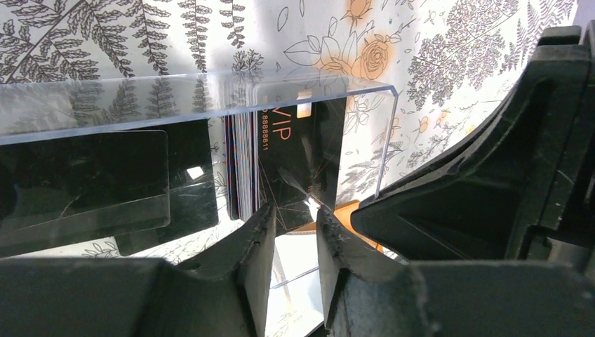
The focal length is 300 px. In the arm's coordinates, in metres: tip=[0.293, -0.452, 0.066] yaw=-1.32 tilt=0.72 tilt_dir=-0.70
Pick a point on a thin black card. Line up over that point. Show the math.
Thin black card: at (302, 154)
Going straight down, the gripper lands at: (276, 194)
Gap right in the picture ≈ 0.016 m
Gap up in the picture ≈ 0.020 m
Picture right, in the arm's axes = (cos(yaw), sin(yaw)) = (cos(-1.32), sin(-1.32)) = (0.248, -0.969)
Picture up, in the arm's axes = (-sin(yaw), cos(yaw)) = (0.969, 0.248)
Move = gap right × picture right + gap up × picture up = 0.016 × (0.248, -0.969) + 0.020 × (0.969, 0.248) = (0.023, -0.011) m
New position = tip + move = (0.293, -0.452) + (0.023, -0.011) = (0.316, -0.463) m
Distance to move = √(0.023² + (-0.011)²) = 0.025 m
Lined up before moving (within 0.02 m)? 0.025 ≥ 0.02, so no
